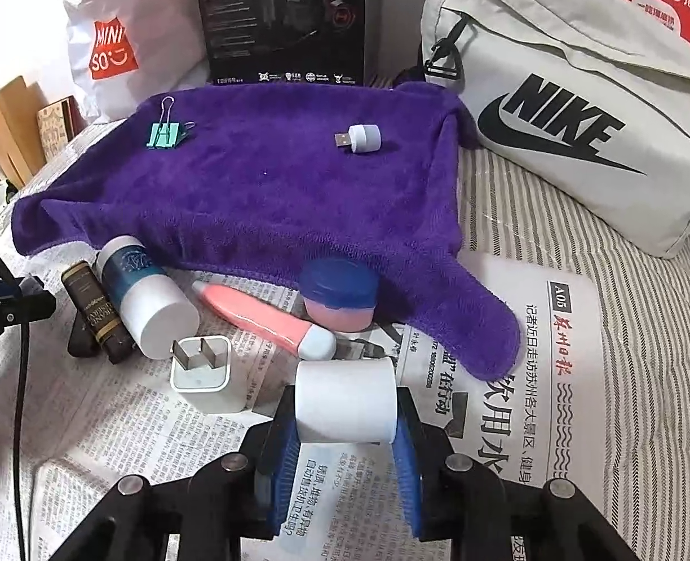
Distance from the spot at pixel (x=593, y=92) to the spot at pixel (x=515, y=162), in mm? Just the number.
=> 107
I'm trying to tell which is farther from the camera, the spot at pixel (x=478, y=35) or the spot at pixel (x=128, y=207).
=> spot at pixel (x=478, y=35)
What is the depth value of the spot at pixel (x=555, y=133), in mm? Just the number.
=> 216
